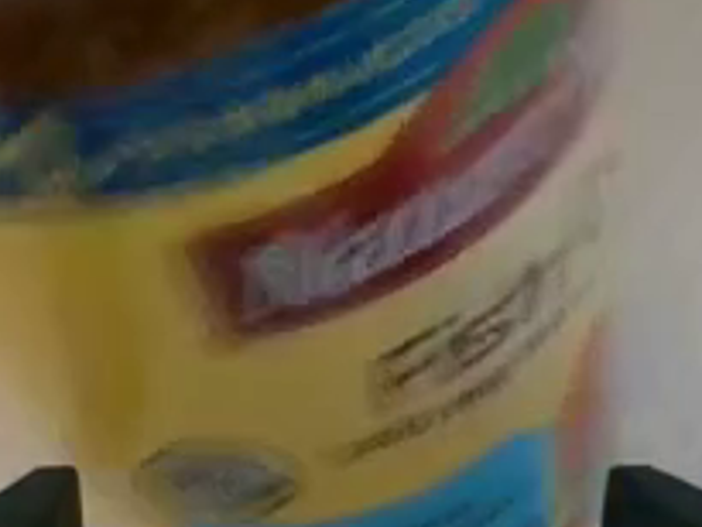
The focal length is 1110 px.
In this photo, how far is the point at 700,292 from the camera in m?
0.162

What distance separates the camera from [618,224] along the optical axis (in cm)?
17.3

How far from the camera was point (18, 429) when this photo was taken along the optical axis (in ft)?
0.549

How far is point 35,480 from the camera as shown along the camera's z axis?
0.325 feet

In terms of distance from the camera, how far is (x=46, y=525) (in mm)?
90

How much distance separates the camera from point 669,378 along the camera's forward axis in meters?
0.154
